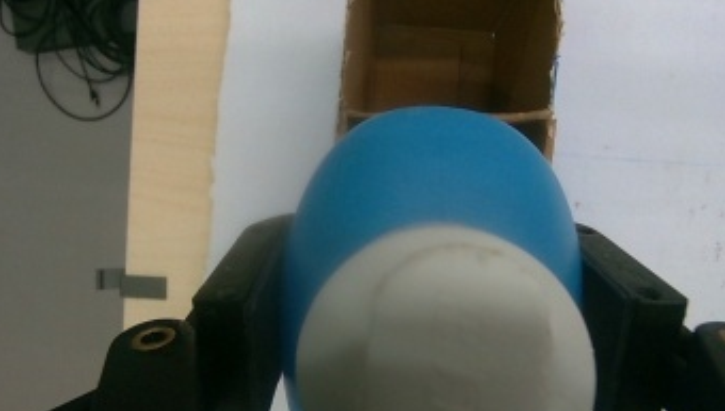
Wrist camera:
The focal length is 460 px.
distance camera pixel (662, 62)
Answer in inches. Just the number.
14.2
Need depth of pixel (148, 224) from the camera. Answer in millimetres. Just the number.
423
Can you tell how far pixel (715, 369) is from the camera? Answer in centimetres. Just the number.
6.1
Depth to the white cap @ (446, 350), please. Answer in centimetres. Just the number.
5.7
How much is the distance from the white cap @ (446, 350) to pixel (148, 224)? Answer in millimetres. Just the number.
419
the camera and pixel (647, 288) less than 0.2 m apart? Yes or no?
yes
